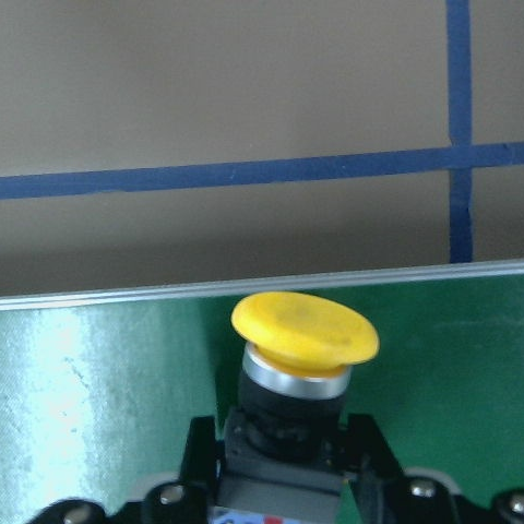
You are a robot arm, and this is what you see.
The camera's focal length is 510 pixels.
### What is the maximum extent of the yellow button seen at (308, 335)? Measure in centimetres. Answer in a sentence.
The maximum extent of the yellow button seen at (308, 335) is roughly 4.2 centimetres.

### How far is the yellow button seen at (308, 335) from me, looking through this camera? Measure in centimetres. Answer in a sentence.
The yellow button seen at (308, 335) is at a depth of 13.8 centimetres.

